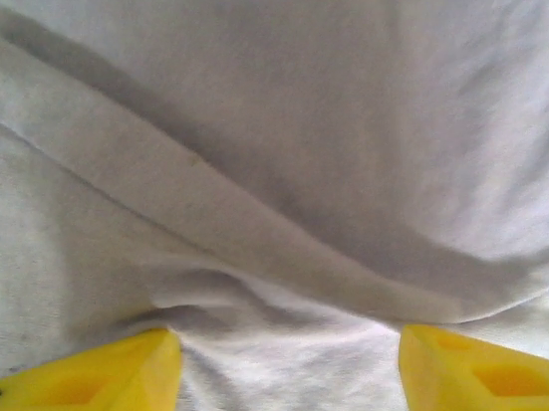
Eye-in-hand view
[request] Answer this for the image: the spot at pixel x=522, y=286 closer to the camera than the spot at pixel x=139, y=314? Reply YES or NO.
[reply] NO.
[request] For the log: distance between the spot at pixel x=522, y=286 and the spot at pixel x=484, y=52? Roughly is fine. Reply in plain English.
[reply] Going straight from the spot at pixel x=522, y=286 to the spot at pixel x=484, y=52 covers 8 cm.
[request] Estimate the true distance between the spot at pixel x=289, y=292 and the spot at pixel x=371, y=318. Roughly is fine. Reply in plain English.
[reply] As the crow flies, the spot at pixel x=289, y=292 to the spot at pixel x=371, y=318 is 3 cm.
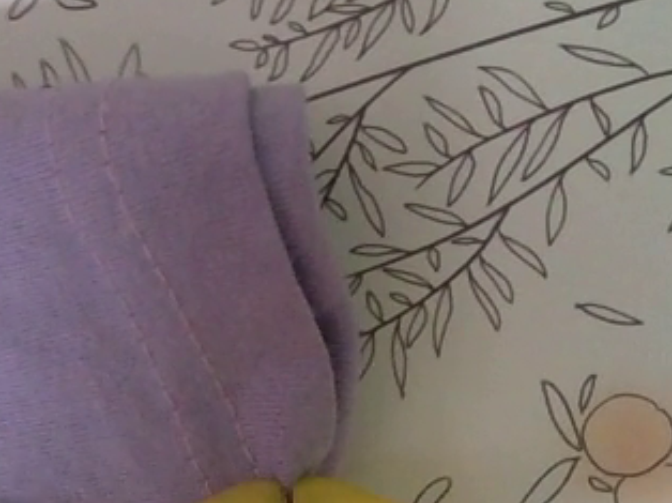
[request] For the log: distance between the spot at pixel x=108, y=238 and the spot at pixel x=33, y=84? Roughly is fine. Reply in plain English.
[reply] Going straight from the spot at pixel x=108, y=238 to the spot at pixel x=33, y=84 covers 2 cm.
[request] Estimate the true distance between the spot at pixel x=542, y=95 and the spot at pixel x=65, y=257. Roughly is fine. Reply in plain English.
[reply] As the crow flies, the spot at pixel x=542, y=95 to the spot at pixel x=65, y=257 is 6 cm.
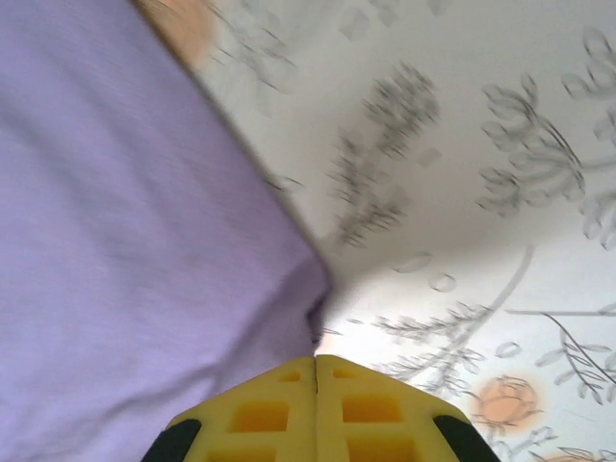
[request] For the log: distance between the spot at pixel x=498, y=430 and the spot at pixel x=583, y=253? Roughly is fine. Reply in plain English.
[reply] Going straight from the spot at pixel x=498, y=430 to the spot at pixel x=583, y=253 covers 7 cm.
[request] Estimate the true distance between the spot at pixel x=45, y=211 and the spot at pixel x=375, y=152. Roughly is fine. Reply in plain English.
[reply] As the crow flies, the spot at pixel x=45, y=211 to the spot at pixel x=375, y=152 is 12 cm.
